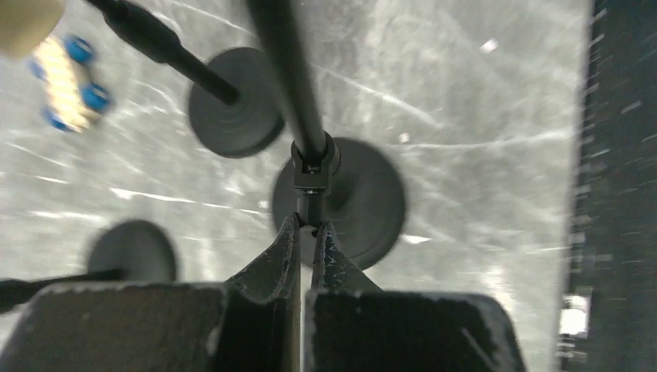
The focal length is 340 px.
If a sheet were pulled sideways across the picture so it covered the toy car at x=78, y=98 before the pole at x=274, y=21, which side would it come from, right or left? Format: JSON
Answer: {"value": "left"}
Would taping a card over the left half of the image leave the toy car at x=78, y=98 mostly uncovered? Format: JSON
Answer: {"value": "no"}
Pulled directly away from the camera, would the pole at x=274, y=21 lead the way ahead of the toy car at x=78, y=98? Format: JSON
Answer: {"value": "no"}
